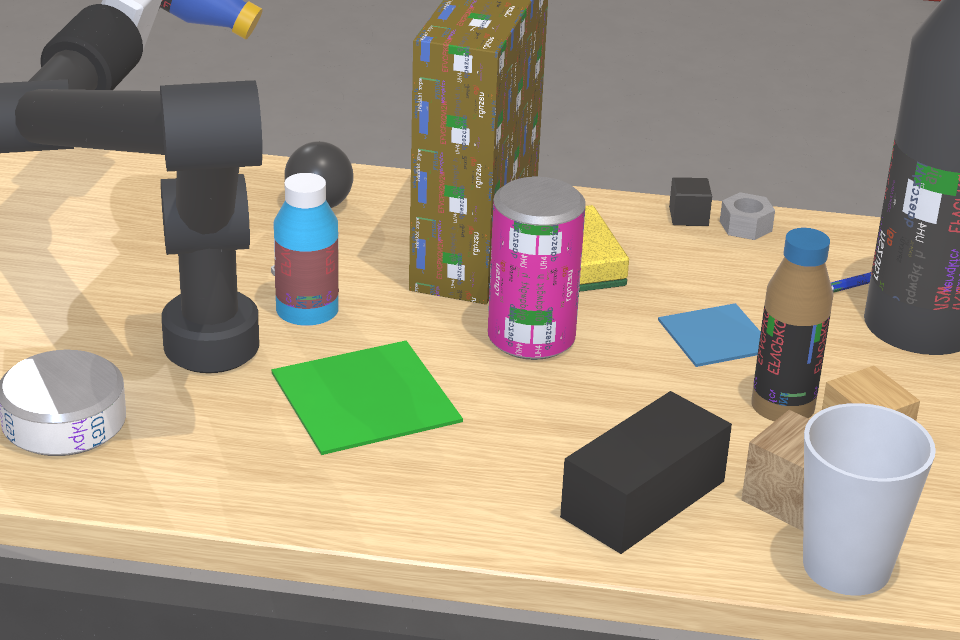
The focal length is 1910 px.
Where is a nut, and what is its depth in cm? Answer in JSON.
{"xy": [747, 216], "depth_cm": 155.9}
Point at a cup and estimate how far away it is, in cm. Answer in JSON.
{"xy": [857, 507], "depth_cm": 115.5}
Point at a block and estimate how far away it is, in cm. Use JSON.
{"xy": [644, 471], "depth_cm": 122.3}
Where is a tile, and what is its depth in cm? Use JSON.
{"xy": [713, 334], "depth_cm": 144.3}
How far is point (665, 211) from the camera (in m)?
1.603
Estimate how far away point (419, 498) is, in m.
1.270
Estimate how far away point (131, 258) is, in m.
1.510
